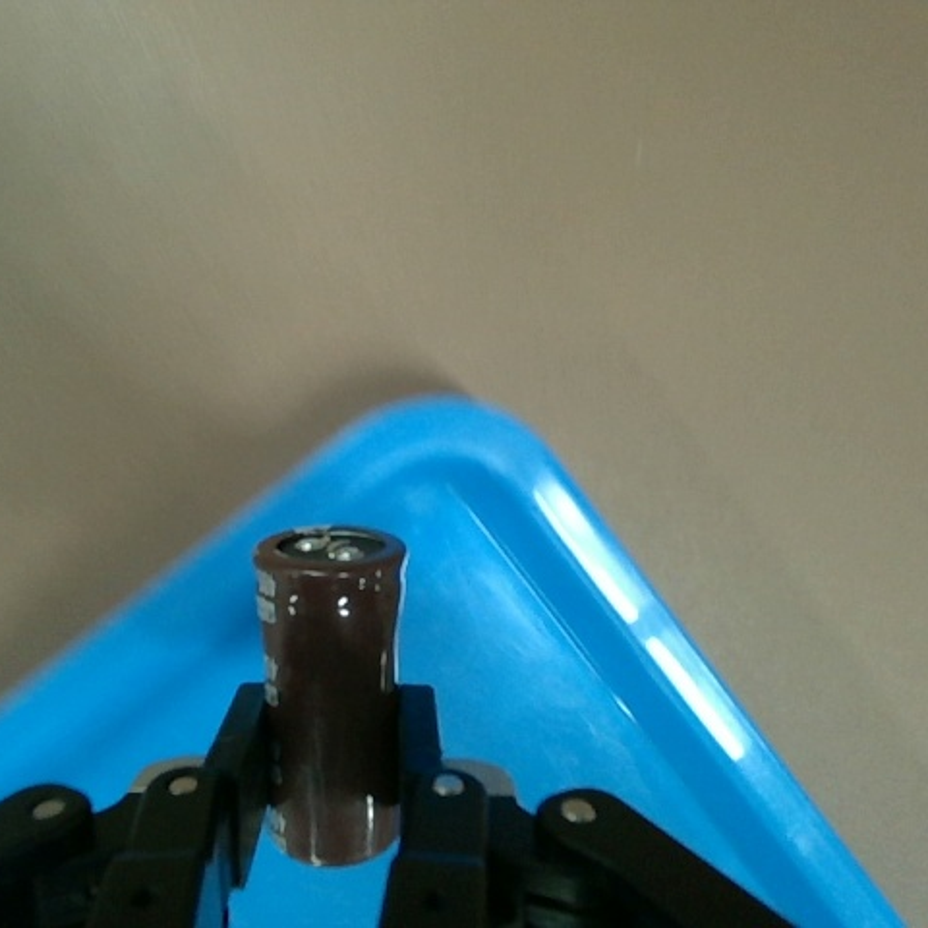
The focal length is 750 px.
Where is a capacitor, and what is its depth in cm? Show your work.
Position in the image: (329, 695)
Edges: (329, 526), (329, 867)
Size in the image = 867 − 526 = 341 px
Actual size ≈ 6.5 cm
Distance = focal length × actual size ÷ size in the image = 750 × 6.5 ÷ 341 = 14.3 cm
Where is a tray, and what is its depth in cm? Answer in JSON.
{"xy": [664, 658], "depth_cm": 19.2}
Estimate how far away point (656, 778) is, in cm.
23.0
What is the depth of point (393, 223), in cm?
20.8
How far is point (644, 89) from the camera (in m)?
0.208
